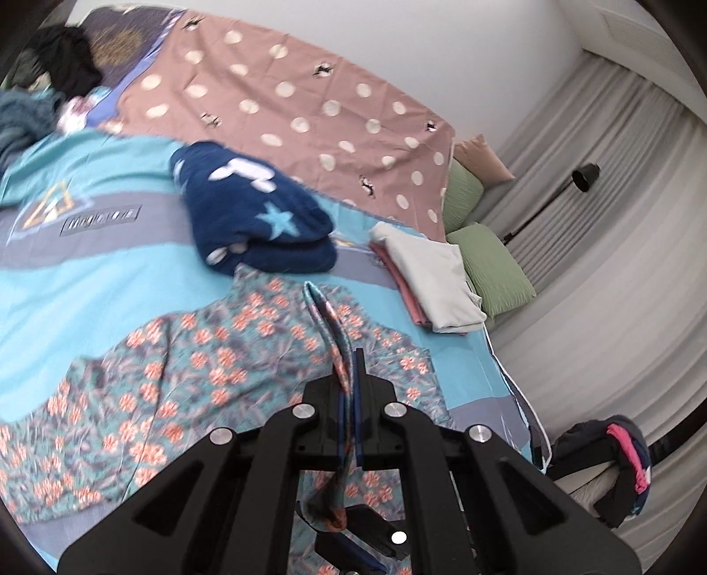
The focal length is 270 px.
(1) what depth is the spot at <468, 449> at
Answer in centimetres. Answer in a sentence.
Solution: It's 6.0 centimetres away.
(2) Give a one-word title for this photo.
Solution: Laundry
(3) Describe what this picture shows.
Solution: A black gripper holds part of a floral garment spread on a bed, with folded fabrics, pillows and a long grey curtain around it.
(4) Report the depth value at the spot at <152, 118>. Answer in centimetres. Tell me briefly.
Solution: About 50.2 centimetres.
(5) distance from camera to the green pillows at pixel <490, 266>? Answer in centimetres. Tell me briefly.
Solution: Close to 121.3 centimetres.
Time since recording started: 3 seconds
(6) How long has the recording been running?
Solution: It has been running for 3 seconds.
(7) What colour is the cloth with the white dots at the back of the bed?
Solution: The dotted cloth is a dusty pink.
